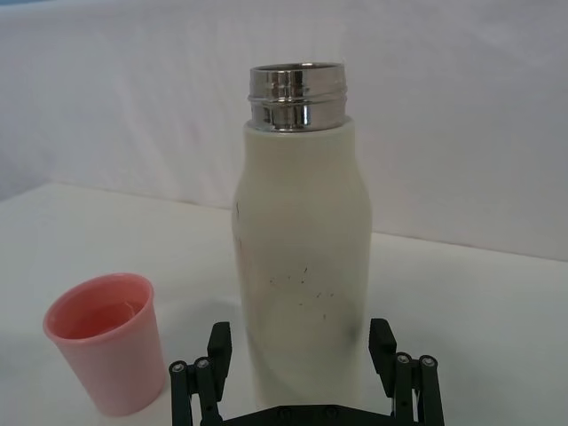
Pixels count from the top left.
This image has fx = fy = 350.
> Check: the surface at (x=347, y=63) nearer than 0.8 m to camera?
Yes.
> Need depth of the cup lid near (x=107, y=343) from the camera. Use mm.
211 mm from the camera.
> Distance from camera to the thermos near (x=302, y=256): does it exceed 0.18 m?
No.
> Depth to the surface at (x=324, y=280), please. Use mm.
About 151 mm from the camera.
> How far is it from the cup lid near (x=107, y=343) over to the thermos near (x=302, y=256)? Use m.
I'd say 0.146 m.
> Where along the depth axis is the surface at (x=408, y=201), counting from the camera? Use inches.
Roughly 16.6 in.
